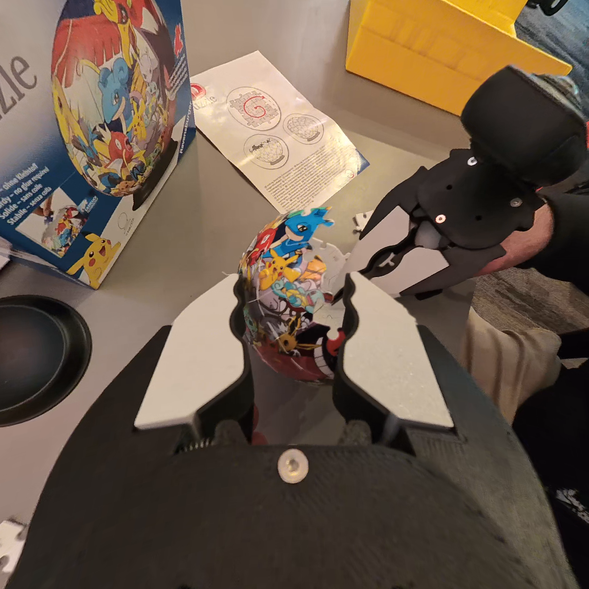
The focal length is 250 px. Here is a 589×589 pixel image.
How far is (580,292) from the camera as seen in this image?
4.771ft

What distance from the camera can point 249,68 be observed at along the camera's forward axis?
12.28 inches

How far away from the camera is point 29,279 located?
0.193m

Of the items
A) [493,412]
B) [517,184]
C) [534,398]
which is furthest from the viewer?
[534,398]

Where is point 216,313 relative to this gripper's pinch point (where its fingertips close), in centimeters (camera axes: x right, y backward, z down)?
(-3.1, 4.7, 1.8)

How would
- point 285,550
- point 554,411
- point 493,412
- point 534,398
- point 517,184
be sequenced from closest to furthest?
1. point 285,550
2. point 493,412
3. point 517,184
4. point 554,411
5. point 534,398

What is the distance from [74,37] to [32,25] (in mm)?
21

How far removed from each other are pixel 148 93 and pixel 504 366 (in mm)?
454

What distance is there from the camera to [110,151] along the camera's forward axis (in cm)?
16.0

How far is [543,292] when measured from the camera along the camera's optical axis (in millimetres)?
1379

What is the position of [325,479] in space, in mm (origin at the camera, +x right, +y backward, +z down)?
(6, -47, 35)

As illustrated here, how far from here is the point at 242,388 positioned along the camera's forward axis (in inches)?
2.78

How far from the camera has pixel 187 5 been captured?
31.3cm

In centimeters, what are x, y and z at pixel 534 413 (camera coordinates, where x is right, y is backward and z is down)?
(26.7, -27.5, 13.3)

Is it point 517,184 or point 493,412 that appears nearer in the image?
point 493,412

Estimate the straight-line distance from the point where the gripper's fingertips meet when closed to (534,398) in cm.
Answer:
34.4

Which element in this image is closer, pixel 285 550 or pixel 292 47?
pixel 285 550

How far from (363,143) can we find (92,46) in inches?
11.51

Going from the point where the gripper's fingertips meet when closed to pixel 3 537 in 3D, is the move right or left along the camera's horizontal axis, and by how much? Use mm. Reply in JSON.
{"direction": "left", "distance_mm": 180}

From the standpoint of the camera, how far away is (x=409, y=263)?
19.5 centimetres

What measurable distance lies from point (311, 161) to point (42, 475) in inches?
14.33

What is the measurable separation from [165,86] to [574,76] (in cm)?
375.6

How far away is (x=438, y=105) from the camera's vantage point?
0.384 meters

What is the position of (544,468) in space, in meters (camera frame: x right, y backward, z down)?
(0.232, -0.229, 0.161)

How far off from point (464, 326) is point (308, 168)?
26.2 centimetres

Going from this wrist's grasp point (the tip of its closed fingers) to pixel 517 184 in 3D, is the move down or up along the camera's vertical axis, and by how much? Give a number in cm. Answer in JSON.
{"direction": "up", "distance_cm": 6.1}

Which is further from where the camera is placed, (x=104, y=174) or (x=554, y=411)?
(x=554, y=411)
